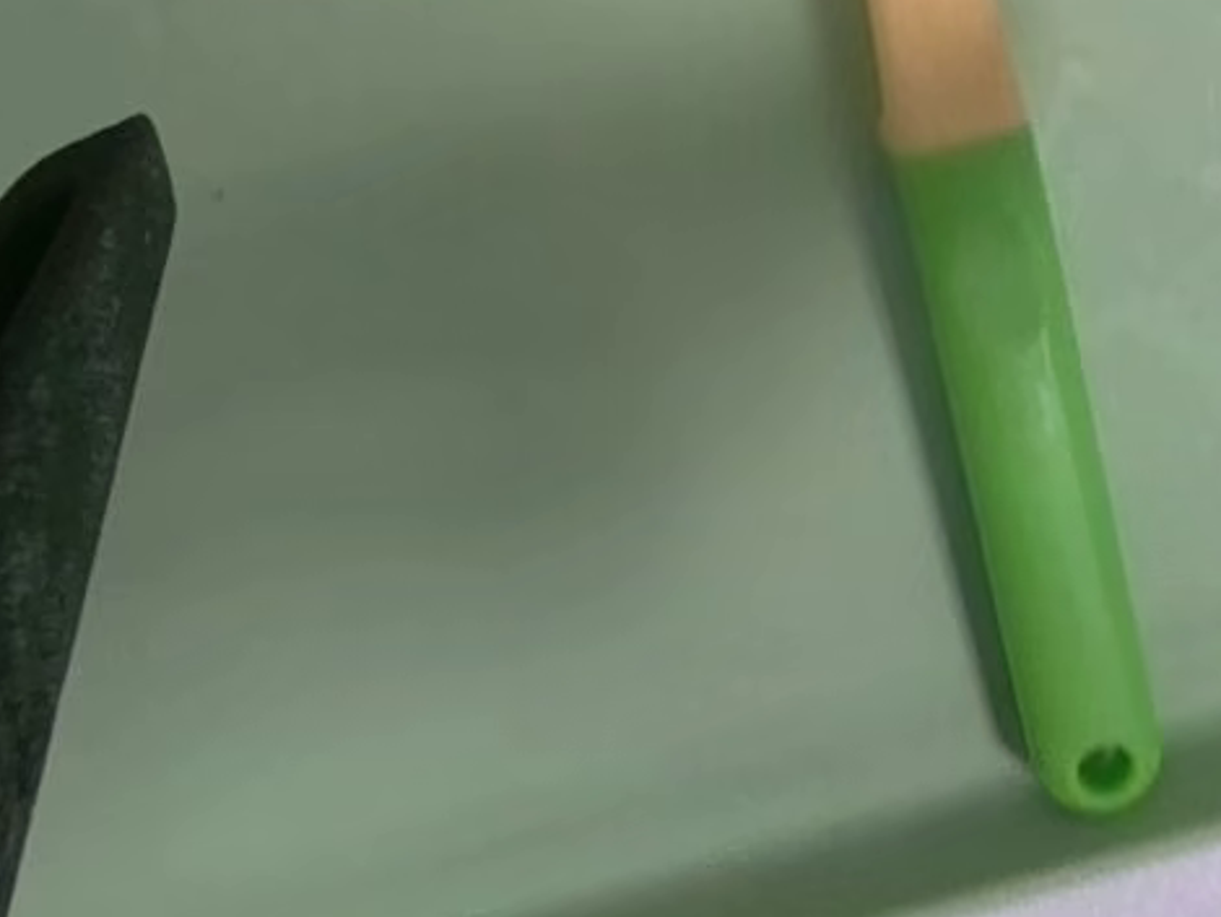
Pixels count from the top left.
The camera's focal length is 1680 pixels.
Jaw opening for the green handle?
14 mm
